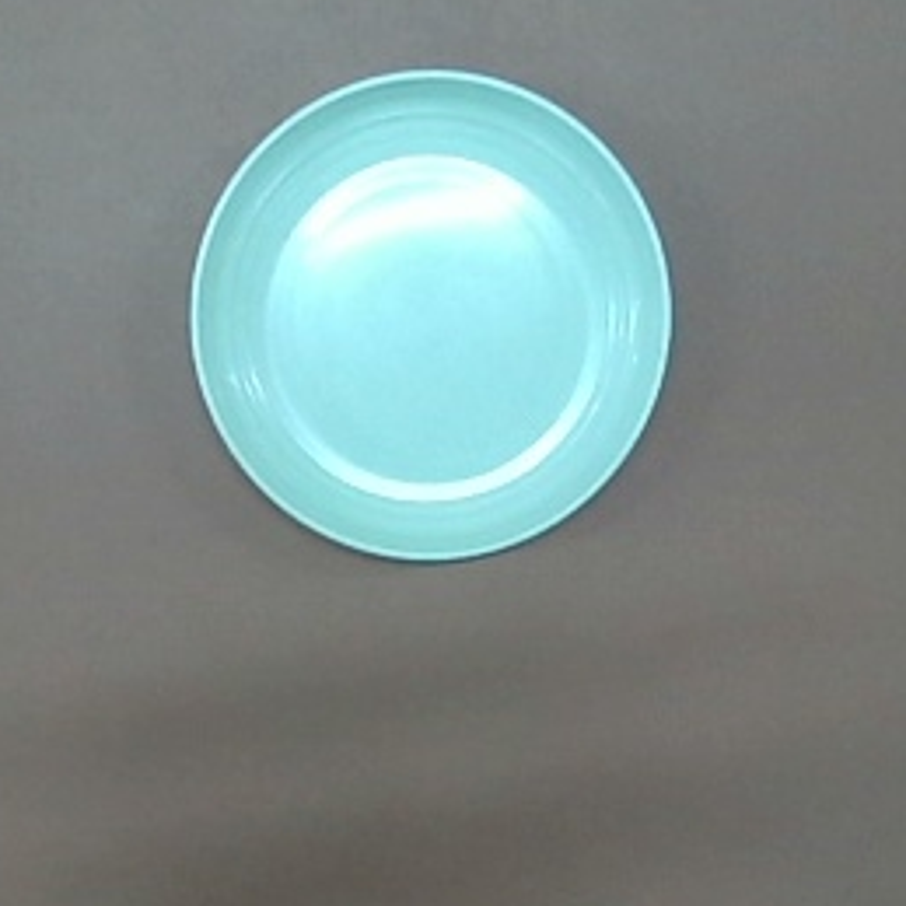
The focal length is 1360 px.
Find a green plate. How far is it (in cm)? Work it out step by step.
Location: (428, 292)
Endpoints: (432, 71), (432, 557)
Size in the image = 557 - 71 = 486 px
Actual size ≈ 19.8 cm
Distance from the camera = focal length * actual size / size in the image = 1360 * 19.8 / 486 = 55.4 cm
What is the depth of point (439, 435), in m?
0.589
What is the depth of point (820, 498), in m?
0.602
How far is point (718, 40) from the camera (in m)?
0.561
